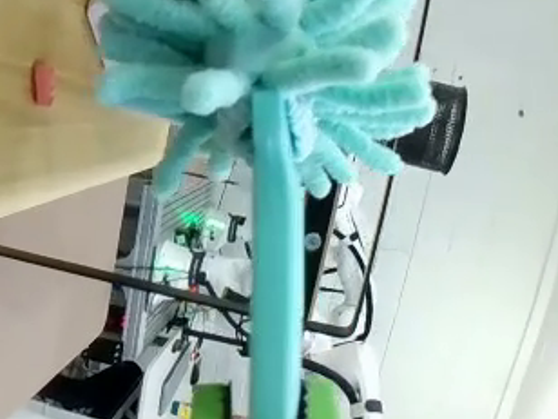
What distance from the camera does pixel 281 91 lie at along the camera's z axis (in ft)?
0.409

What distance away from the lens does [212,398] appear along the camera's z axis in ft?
0.439

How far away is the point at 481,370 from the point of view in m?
3.925

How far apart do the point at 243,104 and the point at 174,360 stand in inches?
103.61

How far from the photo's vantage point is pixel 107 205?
103.7 cm

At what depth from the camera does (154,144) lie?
2.080 ft

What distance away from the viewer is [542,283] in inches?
148.84

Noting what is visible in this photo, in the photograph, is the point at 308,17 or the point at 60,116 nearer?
the point at 308,17

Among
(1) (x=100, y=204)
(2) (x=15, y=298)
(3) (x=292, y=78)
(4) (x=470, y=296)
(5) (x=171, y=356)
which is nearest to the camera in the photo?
(3) (x=292, y=78)

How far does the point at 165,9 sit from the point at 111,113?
15.34 inches

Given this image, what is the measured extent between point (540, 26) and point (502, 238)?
1.269 meters

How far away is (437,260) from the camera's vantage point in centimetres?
386.5

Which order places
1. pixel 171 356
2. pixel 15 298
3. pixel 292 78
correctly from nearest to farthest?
pixel 292 78 → pixel 15 298 → pixel 171 356

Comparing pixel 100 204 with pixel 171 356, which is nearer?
pixel 100 204

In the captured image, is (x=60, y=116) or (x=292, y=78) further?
(x=60, y=116)

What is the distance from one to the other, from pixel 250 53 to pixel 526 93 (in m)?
3.863

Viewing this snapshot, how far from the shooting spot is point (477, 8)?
359.2 cm

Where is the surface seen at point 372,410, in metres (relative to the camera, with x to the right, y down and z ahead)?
(0.178, 0.368, 1.169)

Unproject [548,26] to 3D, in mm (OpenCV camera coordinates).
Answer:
(1587, -1070, 3544)

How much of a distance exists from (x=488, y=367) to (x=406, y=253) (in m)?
0.908

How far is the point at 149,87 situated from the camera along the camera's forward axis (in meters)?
0.124

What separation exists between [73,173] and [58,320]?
54.2 centimetres

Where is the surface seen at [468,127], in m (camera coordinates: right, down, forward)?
(1.112, -0.479, 3.730)
